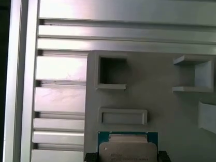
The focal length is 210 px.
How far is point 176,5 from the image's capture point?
26.3cm

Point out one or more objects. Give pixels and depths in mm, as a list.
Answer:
- grey fixture tray [178,119]: 253 mm

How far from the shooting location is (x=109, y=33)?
0.265m

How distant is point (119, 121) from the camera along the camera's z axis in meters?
0.247

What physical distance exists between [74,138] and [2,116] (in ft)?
3.351

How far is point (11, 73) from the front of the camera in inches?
10.51

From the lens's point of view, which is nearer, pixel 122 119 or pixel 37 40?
pixel 122 119

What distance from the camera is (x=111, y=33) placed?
26.5cm

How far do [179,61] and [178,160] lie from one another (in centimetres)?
12.3

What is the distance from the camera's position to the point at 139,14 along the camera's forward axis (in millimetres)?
264

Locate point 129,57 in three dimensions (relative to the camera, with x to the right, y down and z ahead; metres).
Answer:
(0.027, -0.029, 0.257)

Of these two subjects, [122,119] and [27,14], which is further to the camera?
[27,14]

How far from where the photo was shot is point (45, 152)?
0.264 m

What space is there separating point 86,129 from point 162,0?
192 mm

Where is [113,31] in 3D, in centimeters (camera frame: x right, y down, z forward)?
(0.7, -6.4, 26.5)

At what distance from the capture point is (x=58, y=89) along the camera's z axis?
10.47 inches

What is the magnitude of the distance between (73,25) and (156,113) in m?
0.155
